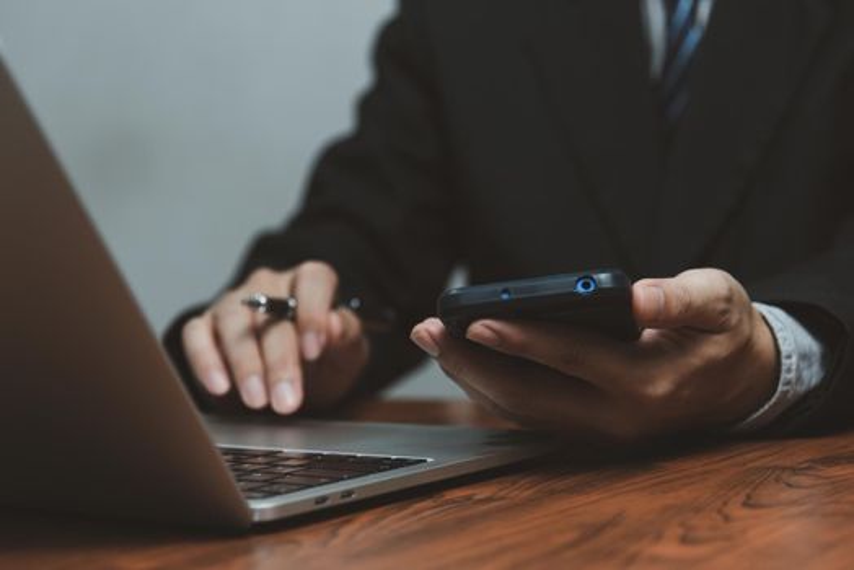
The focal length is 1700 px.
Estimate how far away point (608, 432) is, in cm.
76.2
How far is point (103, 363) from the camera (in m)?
0.598
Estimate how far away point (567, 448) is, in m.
0.796
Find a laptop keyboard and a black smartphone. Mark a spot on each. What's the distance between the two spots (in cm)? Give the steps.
Laptop keyboard: pixel (302, 469), depth: about 70.8 cm
Black smartphone: pixel (548, 302), depth: about 68.4 cm
Difference in the image plane: about 12.3 cm
Depth difference = 70.8 - 68.4 = 2.4 cm
Straight-line distance = sqrt(difference in the image plane^2 + depth difference^2) = sqrt(12.3^2 + 2.4^2) = 12.5 cm
